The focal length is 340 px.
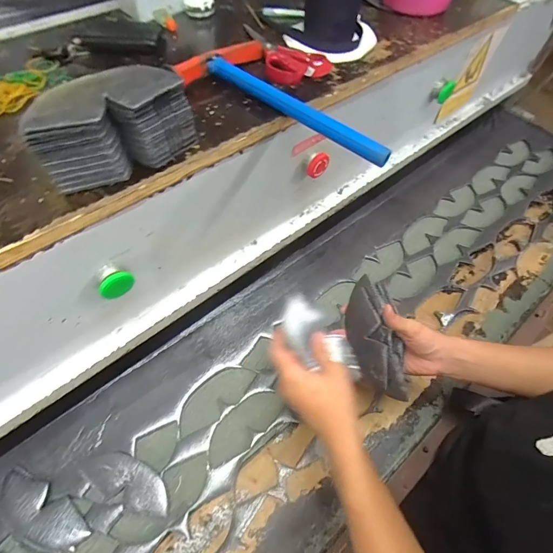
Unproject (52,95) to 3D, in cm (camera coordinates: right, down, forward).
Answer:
(-19.1, -15.4, 29.0)

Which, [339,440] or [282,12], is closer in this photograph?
[339,440]

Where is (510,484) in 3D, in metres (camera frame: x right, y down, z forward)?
(0.191, 0.170, 0.278)

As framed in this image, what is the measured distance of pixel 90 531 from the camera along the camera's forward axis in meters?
0.444

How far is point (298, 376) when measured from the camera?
39.7cm

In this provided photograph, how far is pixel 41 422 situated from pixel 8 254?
33.5cm

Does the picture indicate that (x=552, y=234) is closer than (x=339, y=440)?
No

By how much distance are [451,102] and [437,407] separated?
23.97 inches

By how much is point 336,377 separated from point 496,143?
33.14 inches

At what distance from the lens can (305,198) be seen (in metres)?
0.620

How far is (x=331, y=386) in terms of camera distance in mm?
387

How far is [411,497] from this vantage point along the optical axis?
1.509 feet

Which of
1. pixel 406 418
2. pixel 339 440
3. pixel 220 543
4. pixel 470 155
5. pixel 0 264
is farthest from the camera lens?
pixel 470 155

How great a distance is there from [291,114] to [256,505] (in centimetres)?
50.8

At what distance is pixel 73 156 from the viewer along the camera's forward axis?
0.309 meters

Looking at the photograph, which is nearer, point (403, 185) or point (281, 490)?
point (281, 490)

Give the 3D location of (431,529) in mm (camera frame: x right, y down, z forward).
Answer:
(170, 278, 374)

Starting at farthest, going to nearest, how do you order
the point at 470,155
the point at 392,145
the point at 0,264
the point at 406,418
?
the point at 470,155, the point at 392,145, the point at 406,418, the point at 0,264

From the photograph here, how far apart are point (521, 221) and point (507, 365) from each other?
18.59 inches

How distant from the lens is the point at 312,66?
0.445 meters

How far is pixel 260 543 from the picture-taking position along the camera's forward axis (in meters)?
0.452

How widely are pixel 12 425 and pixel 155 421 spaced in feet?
0.578

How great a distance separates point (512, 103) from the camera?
104.4 cm
